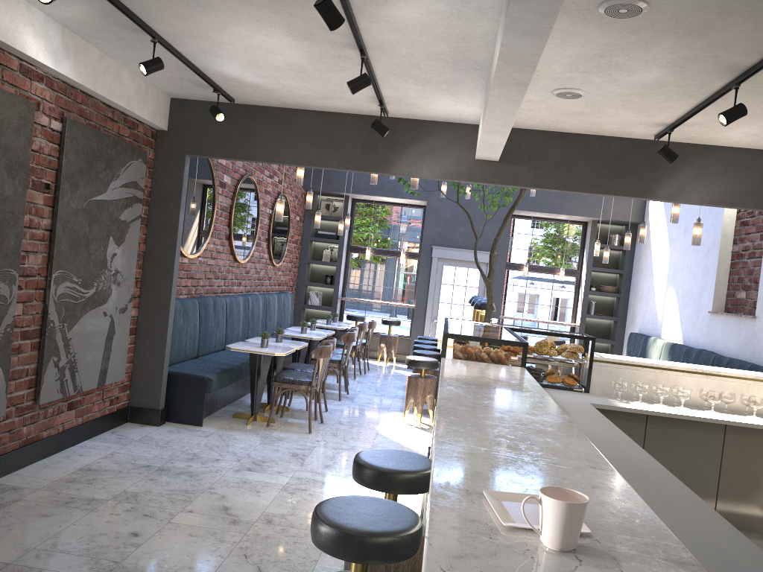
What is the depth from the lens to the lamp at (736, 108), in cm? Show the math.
Edges: (740, 85), (718, 120)
Physical size parallel to the image plane ≈ 24.3 cm
Size in the image = sqrt((740 - 718)^2 + (120 - 85)^2) = 41 px
Focal length ≈ 660 px
Depth = focal length * physical size / size in the image = 660 * 24.3 / 41 = 391.2 cm
